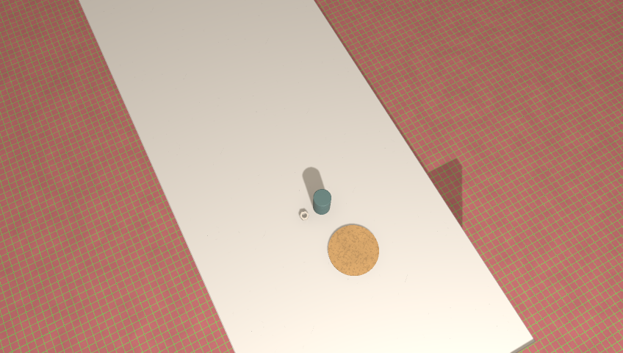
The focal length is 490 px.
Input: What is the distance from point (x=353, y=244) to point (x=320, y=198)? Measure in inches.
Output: 4.5 inches
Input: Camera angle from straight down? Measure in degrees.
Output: 21 degrees
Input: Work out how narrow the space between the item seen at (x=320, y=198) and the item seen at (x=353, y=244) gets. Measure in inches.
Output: 1.6 inches
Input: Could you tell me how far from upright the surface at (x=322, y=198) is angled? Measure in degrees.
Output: 90 degrees
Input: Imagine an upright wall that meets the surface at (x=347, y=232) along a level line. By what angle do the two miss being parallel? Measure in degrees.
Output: 90 degrees
